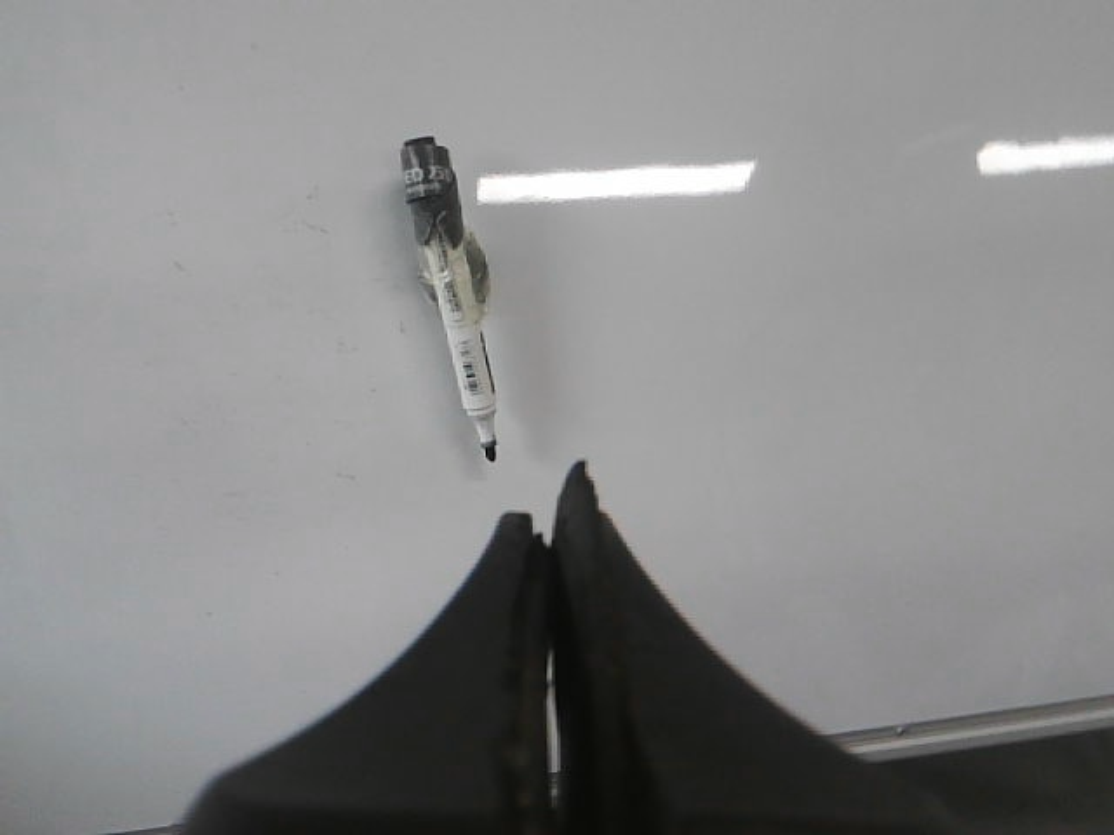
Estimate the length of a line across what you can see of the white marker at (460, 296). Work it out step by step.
Real size ≈ 12.8 cm
Opposite edges: (421, 137), (495, 436)
Size in the image = √((495 − 421)² + (436 − 137)²) = 308 px
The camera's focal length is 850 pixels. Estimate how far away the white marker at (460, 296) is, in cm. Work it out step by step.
Depth = focal length × real size / size in the image = 850 × 12.8 / 308 = 35.3 cm
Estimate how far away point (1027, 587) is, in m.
0.44
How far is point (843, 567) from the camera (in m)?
0.42
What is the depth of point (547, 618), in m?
0.10
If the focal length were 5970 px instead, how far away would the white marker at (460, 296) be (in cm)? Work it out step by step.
Depth = focal length × real size / size in the image = 5970 × 12.8 / 308 = 248.1 cm
